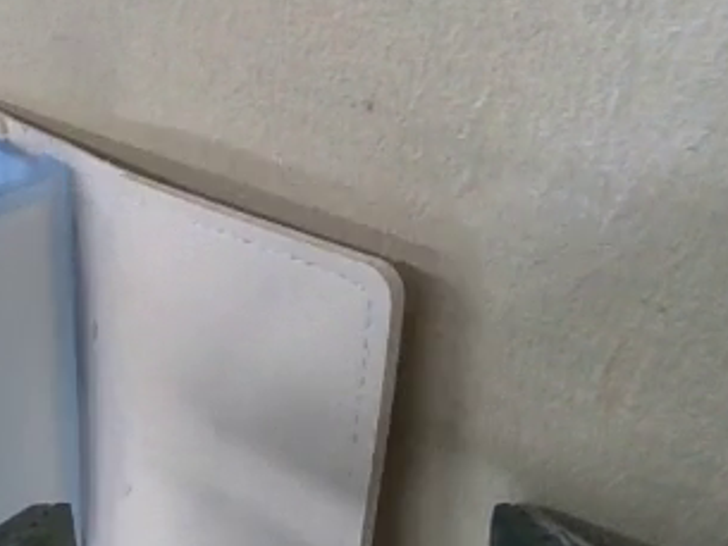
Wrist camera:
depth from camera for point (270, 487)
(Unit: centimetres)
About 17.7 cm.
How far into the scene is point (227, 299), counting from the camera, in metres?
The depth is 0.172 m.
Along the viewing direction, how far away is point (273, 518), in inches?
That's 7.1 in.
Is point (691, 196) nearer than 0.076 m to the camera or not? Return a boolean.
False
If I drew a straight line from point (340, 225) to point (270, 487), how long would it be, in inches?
Around 2.0 in, point to point.
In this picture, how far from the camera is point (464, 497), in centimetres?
Its depth is about 15.6 cm.
